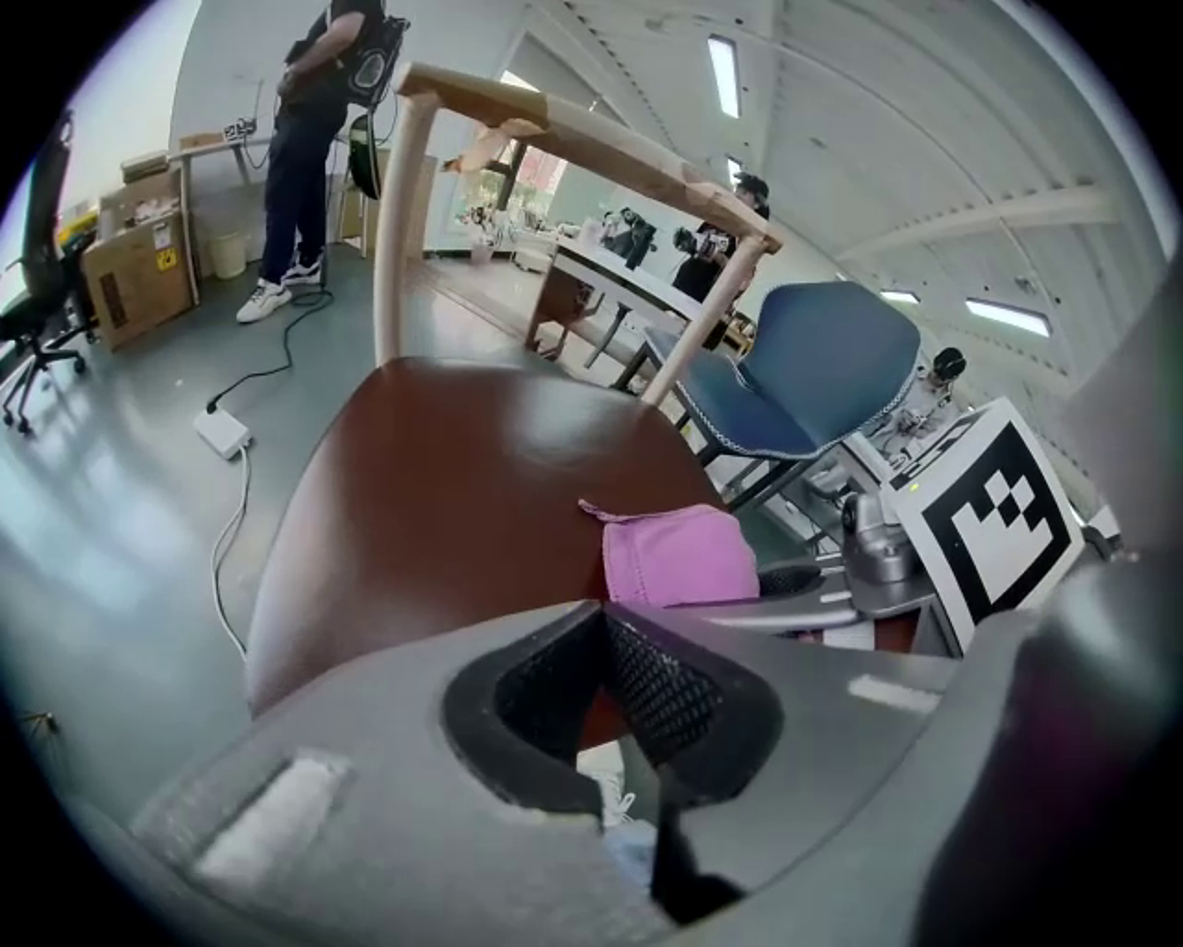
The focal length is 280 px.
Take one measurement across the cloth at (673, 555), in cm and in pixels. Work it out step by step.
Physical span ≈ 9.5 cm
Opposite edges: (603, 553), (755, 558)
Span in the image = √((755 − 603)² + (558 − 553)²) = 152 px
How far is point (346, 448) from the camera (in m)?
0.164
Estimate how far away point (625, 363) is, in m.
1.165
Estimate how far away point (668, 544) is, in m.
0.167
